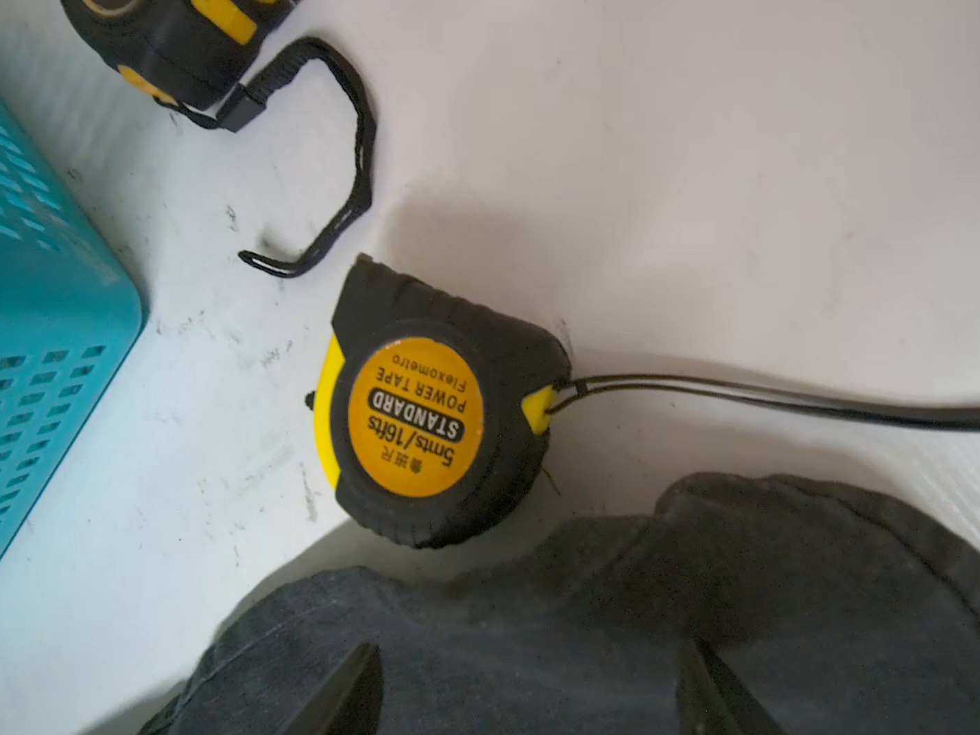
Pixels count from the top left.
[request] You're looking through the wrist camera. How would you move to aim straight at the black tape measure seen at (445, 382)?
[reply] left by 1.9 cm / up by 3.7 cm
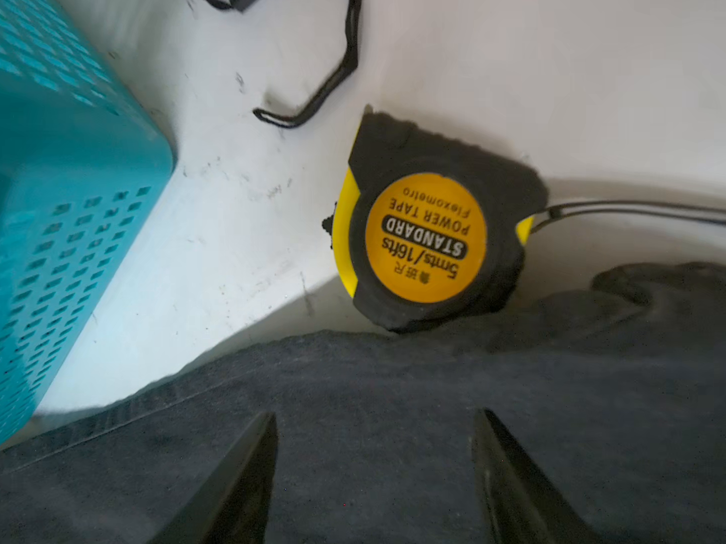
[request] You're looking through the wrist camera. How would you move to aim straight at the black tape measure seen at (437, 208)?
[reply] right by 2.4 cm / up by 4.6 cm
